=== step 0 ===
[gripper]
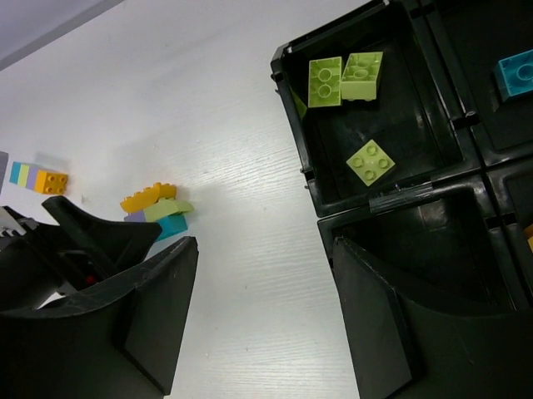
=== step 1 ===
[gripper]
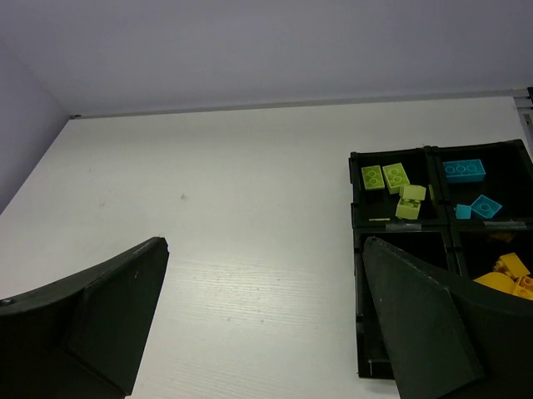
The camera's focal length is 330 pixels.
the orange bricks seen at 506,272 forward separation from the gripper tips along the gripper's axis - 0.118 m
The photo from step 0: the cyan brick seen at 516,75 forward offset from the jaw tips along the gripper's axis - 0.163 m
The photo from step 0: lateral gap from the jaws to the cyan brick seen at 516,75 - right by 0.200 m
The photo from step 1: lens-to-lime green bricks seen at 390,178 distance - 0.541 m
